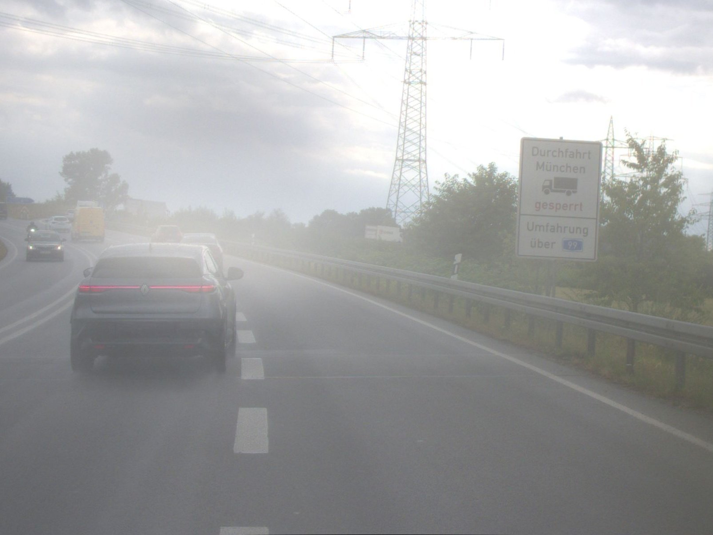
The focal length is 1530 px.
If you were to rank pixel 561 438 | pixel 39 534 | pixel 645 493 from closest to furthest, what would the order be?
1. pixel 39 534
2. pixel 645 493
3. pixel 561 438

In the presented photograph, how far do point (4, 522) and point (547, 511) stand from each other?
3082mm

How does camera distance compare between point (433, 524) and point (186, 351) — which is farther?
point (186, 351)

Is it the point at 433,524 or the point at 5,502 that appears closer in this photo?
the point at 433,524

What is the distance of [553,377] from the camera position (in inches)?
692

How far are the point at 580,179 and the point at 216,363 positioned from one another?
14.6 metres

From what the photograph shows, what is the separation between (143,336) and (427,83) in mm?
14329

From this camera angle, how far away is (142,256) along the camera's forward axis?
53.0 feet

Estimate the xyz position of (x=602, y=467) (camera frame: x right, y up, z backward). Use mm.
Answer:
(1713, -1387, -10644)

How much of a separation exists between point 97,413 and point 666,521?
645 cm

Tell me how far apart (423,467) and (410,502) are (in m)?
1.36

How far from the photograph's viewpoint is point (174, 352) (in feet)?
52.9

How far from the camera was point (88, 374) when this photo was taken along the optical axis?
52.8 feet

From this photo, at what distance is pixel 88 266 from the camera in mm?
16078

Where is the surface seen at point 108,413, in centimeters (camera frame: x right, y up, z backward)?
(-224, -131, -1383)

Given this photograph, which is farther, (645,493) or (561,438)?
(561,438)

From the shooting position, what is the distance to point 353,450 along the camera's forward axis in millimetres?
11411

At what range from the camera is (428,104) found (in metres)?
29.3

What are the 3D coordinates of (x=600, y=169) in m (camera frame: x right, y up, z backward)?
(4.69, 1.87, -29.37)

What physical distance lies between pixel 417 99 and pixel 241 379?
45.0 feet

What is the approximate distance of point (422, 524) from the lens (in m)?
8.34

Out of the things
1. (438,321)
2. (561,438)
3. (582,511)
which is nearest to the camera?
(582,511)

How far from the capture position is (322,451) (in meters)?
11.3
